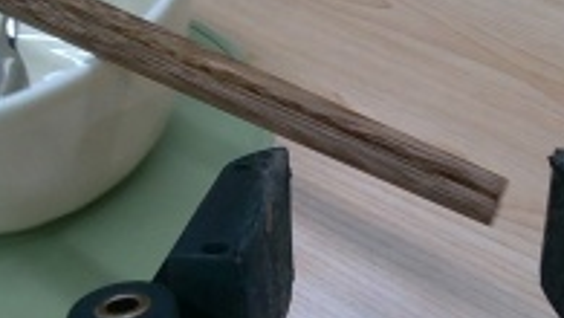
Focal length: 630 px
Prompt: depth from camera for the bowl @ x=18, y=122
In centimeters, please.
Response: 13.3 cm or so.

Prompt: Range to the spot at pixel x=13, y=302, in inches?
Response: It's about 6.9 in away.

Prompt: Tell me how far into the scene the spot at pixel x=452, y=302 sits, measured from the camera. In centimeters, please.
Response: The spot at pixel x=452, y=302 sits about 17.1 cm away.

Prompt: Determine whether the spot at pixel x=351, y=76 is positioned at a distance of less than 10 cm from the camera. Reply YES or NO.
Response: NO

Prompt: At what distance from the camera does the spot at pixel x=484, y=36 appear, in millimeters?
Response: Looks like 249 mm.

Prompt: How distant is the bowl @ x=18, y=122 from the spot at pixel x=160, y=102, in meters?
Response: That's roughly 0.040 m.

